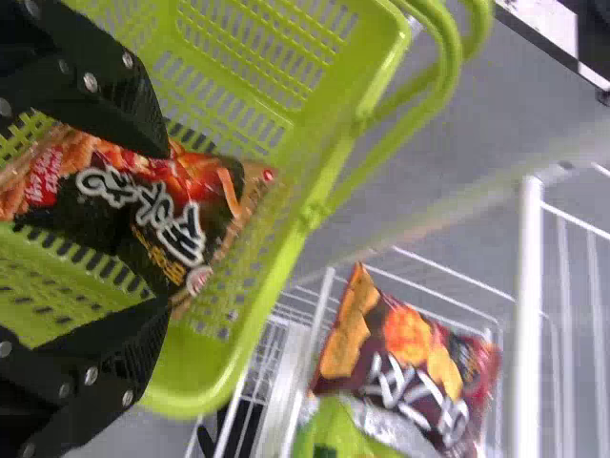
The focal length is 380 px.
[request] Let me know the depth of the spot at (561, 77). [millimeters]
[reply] 2069 mm
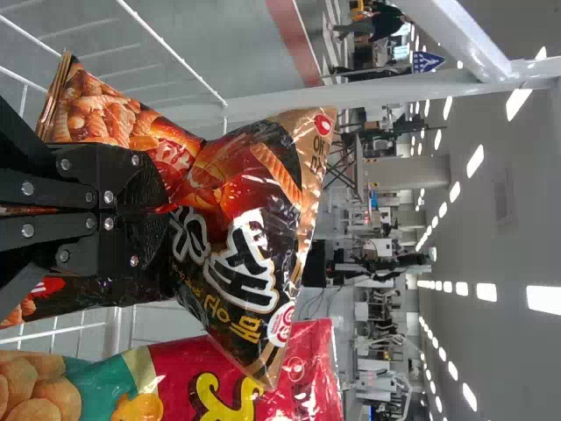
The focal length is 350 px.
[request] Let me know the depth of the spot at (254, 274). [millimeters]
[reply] 155 mm
